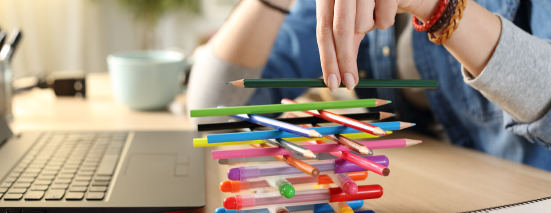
The range from the camera to the yellow pencil at pixel (289, 139) is 45 centimeters.
In camera coordinates, the green pencil at pixel (321, 83) has a depth of 45 centimeters.
The point at (473, 25) lies at a distance from the yellow pencil at pixel (289, 139) of about 23 centimeters.
The blue pencil at pixel (287, 134) has a depth from the camera of 44 centimeters.
The black pencil at pixel (291, 120) sits 46 centimeters from the camera.
The estimated depth of the pink pencil at pixel (309, 147) from the camera is 44 centimeters.
The nearer to the camera, of the point at (245, 174) and the point at (473, 25), is the point at (245, 174).
